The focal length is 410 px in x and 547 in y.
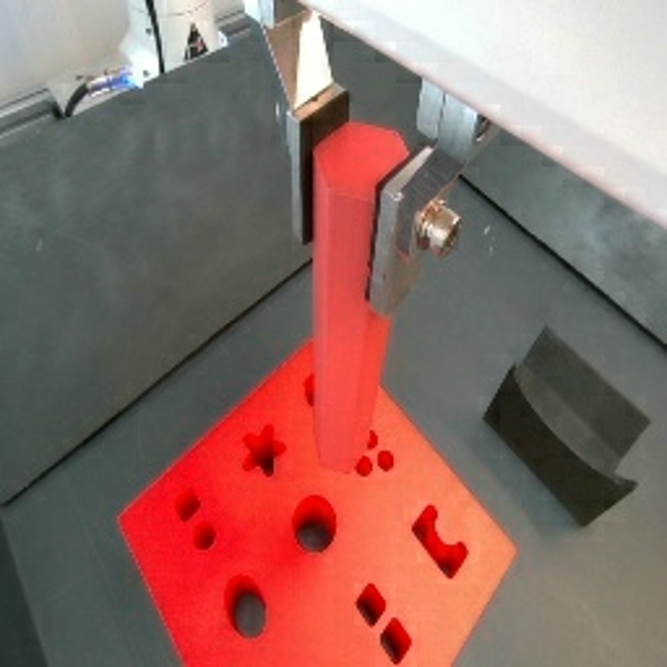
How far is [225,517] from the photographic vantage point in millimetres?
328

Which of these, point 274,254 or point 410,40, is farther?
point 274,254

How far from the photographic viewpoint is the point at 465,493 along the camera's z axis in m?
0.346

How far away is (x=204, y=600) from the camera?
299 mm

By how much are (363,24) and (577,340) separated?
0.509 meters

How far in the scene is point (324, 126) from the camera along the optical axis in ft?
0.447

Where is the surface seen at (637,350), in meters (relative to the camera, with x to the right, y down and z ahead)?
(0.377, 0.013, 0.490)

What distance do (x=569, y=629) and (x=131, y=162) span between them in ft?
1.688

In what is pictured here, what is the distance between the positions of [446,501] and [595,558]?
16.0cm

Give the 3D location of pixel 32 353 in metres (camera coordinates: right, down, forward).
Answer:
(-0.266, 0.011, 0.366)

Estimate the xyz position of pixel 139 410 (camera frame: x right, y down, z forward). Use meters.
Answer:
(-0.193, 0.058, 0.422)

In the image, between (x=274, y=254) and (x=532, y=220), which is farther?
(x=532, y=220)

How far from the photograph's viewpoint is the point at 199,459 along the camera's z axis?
1.146 ft

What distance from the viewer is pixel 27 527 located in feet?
1.192

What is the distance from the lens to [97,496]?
0.379m

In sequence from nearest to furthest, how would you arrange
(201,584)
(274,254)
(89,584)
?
1. (201,584)
2. (89,584)
3. (274,254)

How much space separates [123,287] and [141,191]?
7.5 cm

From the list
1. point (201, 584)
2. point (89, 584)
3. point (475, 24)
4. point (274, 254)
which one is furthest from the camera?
point (274, 254)

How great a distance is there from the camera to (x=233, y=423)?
0.366 metres

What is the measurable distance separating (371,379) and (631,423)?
367 mm

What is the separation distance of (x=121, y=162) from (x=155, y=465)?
0.224 metres

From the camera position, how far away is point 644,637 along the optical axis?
1.139 ft

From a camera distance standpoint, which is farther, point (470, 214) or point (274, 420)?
point (470, 214)
